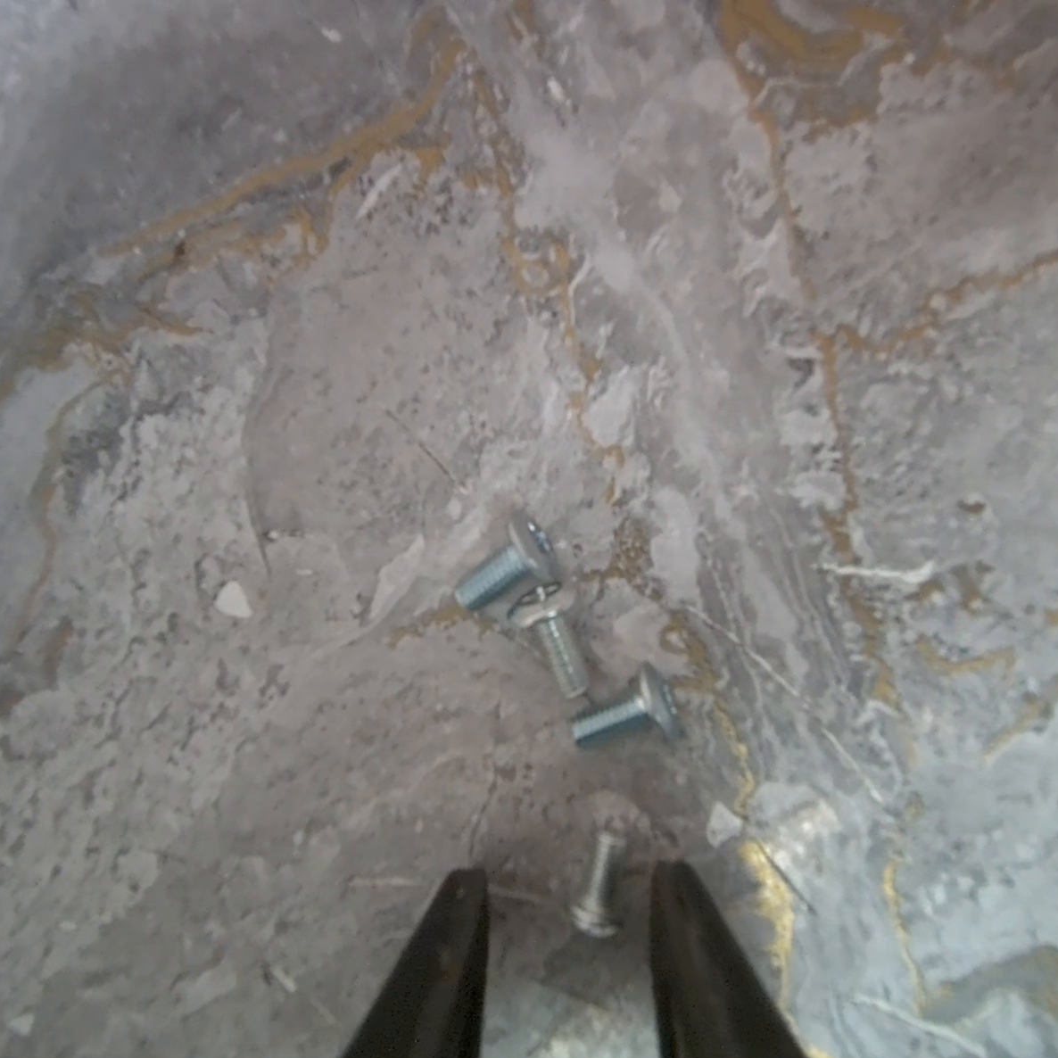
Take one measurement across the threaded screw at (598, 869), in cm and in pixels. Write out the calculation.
Physical size ≈ 1.6 cm
Edge pixels: (592, 937), (602, 830)
Size in pixels = sqrt((602 - 592)^2 + (937 - 830)^2) = 107 px
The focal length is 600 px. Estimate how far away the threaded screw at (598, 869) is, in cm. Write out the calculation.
Depth = focal length * physical size / size in pixels = 600 * 1.6 / 107 = 9.0 cm
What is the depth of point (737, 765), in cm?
9.2
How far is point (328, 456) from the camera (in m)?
0.093
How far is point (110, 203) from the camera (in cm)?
9.2
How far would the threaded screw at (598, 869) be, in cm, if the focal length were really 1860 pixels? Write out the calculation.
Depth = focal length * physical size / size in pixels = 1860 * 1.6 / 107 = 27.8 cm
